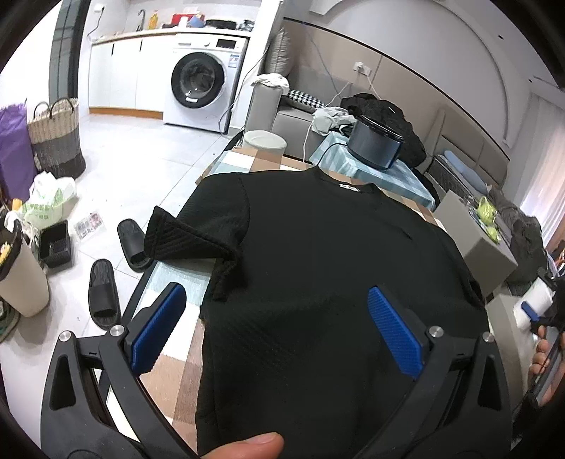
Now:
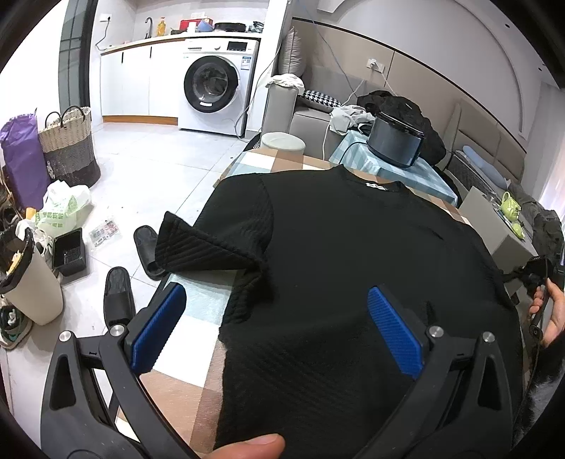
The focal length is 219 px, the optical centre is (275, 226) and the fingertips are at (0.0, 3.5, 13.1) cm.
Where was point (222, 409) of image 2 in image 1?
[202, 378]
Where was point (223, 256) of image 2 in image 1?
[203, 246]
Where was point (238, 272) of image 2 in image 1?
[217, 261]
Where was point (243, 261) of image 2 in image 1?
[221, 251]
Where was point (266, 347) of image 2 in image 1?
[240, 324]
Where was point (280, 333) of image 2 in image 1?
[251, 313]
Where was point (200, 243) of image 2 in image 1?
[184, 234]
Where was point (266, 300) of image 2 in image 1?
[241, 286]
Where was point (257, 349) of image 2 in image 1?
[232, 325]
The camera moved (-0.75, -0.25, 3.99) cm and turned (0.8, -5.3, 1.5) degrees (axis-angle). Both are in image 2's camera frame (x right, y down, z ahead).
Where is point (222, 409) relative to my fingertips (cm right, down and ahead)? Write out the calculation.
Match in image 1: (202, 378)
Lens distortion: too large to triangulate
Depth by eye ~ 14.5 cm
Right of the camera ~ -4.9 cm
Down from the camera ~ 16.9 cm
From the fingertips = (right, down, depth) - fingertips = (-4.9, 16.9, 14.5) - (0.0, 3.5, 13.1) = (-4.9, 13.4, 1.4) cm
Between the fingers? no
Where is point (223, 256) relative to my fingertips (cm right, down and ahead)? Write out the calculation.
Match in image 1: (203, 246)
Lens distortion: small
Without the rotation = (203, 246) rotated by (-0.8, 5.3, -1.5) degrees = (225, 250)
Shift in y = 250 - 256 = -6 px, too small to triangulate
Depth by eye ~ 25.1 cm
Right of the camera ~ -6.1 cm
Down from the camera ~ 3.5 cm
From the fingertips = (right, down, depth) - fingertips = (-6.1, 3.5, 25.1) - (0.0, 3.5, 13.1) = (-6.1, 0.0, 12.0) cm
Between the fingers? no
